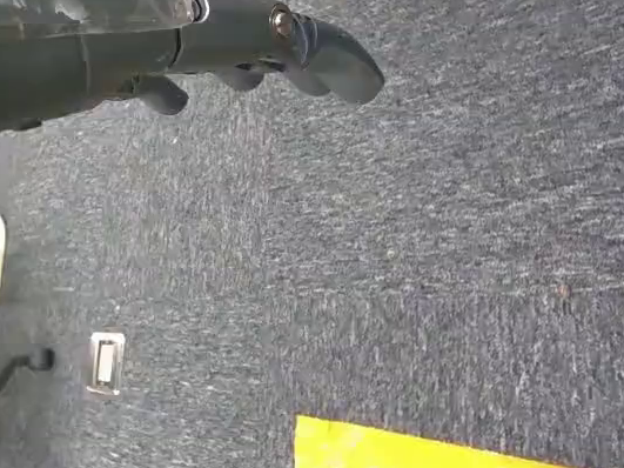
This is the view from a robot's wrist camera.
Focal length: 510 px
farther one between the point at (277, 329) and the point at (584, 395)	point at (277, 329)
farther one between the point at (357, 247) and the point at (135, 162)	point at (135, 162)
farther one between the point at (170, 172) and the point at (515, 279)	point at (170, 172)
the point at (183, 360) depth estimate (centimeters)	85
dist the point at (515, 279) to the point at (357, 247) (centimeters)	20
